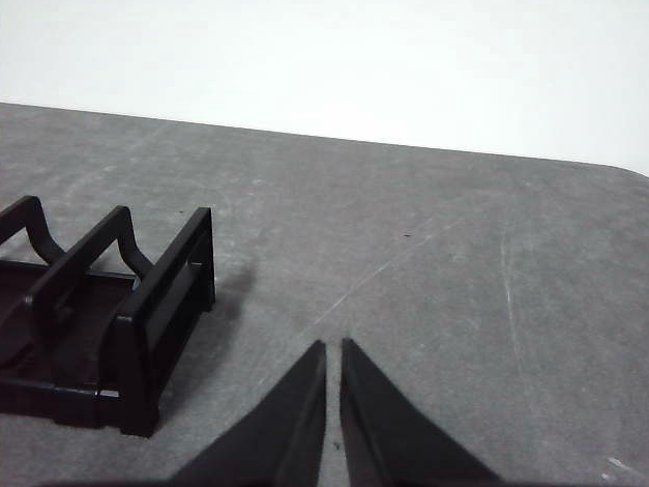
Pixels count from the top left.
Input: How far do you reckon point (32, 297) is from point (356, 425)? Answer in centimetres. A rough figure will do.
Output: about 19 cm
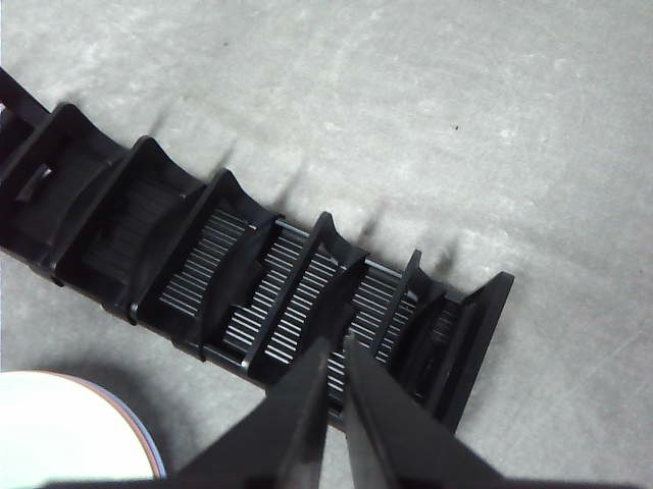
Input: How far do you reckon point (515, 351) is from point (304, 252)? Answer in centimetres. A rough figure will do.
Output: about 16 cm
